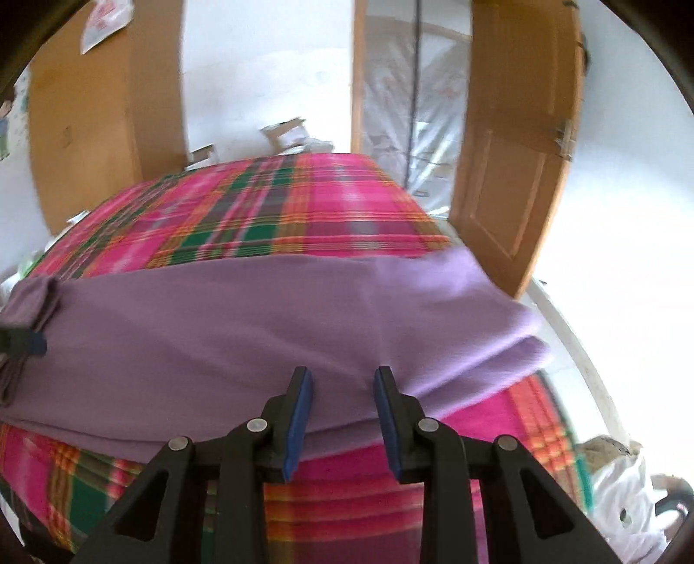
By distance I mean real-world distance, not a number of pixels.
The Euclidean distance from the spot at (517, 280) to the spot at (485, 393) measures 131.6 centimetres.
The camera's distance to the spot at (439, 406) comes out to 11.4 centimetres.
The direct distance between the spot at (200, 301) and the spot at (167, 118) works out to 141.4 centimetres.
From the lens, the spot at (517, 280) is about 114.6 centimetres away.
